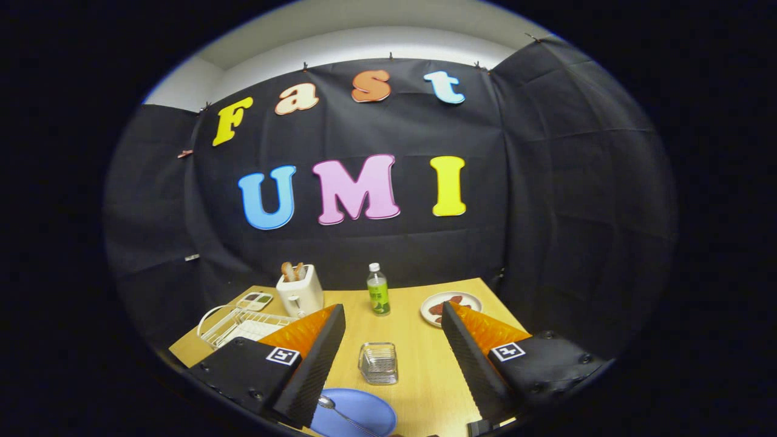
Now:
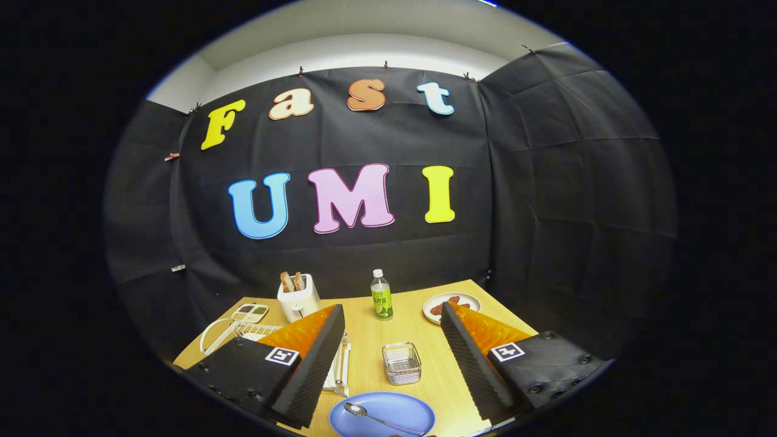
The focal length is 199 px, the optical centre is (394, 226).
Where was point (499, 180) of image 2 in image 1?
[514, 172]
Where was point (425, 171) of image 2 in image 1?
[433, 162]
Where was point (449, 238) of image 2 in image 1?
[459, 233]
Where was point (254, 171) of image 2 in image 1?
[262, 164]
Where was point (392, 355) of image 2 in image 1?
[372, 354]
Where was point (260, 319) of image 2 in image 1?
[262, 307]
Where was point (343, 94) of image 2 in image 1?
[348, 87]
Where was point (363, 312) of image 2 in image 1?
[361, 307]
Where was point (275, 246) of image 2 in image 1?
[283, 237]
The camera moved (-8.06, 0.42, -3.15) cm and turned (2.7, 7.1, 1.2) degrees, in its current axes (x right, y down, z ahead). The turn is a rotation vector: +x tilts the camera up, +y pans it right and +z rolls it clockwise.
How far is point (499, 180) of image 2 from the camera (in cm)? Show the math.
In image 1: (514, 172)
Lens distortion: too large to triangulate
Depth ≈ 94.5 cm
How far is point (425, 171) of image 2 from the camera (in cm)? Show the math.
In image 1: (433, 162)
Lens distortion: too large to triangulate
Depth ≈ 88.6 cm
